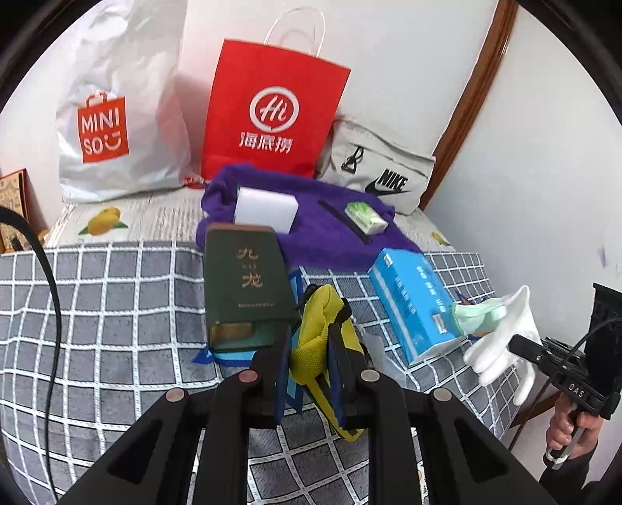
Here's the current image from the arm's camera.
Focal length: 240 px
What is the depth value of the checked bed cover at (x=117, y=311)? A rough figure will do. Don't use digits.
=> Nineteen centimetres
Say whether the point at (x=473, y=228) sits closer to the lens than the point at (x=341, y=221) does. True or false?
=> False
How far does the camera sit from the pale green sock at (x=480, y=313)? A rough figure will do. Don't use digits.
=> Eighteen centimetres
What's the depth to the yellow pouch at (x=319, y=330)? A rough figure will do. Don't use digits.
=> Eleven centimetres
